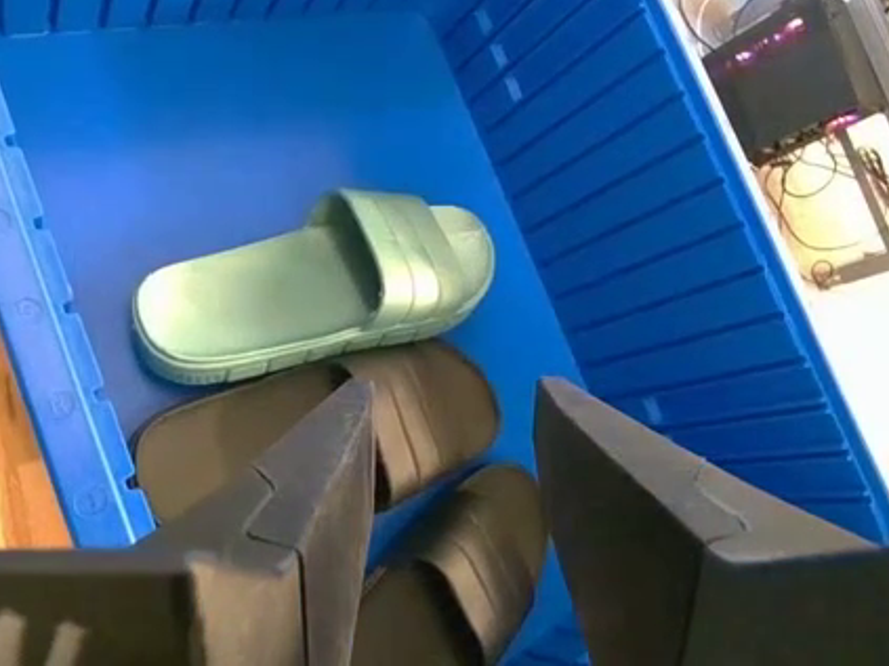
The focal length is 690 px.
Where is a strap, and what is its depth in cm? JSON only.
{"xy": [421, 276], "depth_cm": 43.7}
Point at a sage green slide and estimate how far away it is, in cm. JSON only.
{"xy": [366, 280], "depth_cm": 46.1}
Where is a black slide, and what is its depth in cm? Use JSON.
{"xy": [444, 606], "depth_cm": 44.3}
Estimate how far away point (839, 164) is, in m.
2.858
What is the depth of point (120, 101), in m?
0.451
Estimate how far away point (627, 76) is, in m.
0.475
